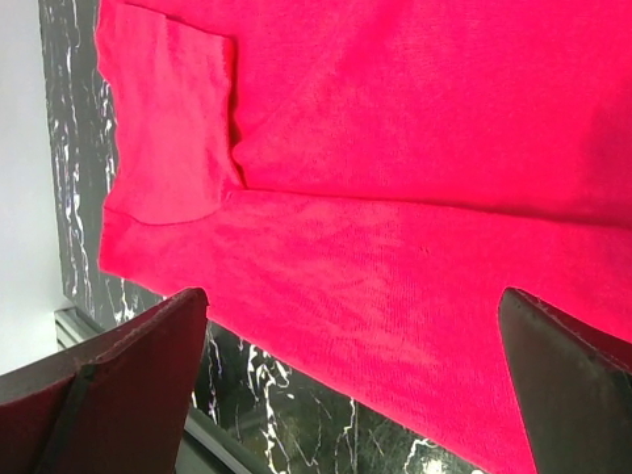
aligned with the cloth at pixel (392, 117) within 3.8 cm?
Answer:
Yes.
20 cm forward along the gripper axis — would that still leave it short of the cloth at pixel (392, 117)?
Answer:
No.
